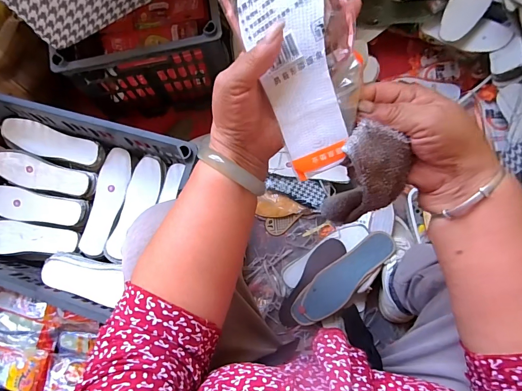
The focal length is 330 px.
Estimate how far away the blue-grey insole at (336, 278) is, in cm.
74.5
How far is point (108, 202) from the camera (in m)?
0.695
